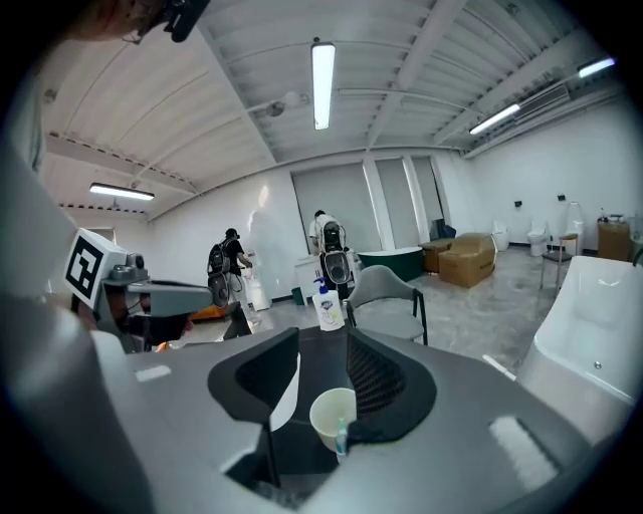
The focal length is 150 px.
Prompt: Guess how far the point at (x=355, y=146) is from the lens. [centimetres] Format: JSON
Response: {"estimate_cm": 255.2}

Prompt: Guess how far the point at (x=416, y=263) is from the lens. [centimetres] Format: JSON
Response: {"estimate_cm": 247.8}

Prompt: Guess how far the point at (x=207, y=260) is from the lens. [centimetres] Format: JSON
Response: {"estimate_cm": 286.4}

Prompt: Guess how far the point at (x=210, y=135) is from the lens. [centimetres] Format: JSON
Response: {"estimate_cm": 145.4}

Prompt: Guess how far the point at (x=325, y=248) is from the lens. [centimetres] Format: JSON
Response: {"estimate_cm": 208.3}

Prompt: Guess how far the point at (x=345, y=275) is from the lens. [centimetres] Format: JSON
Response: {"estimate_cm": 203.7}

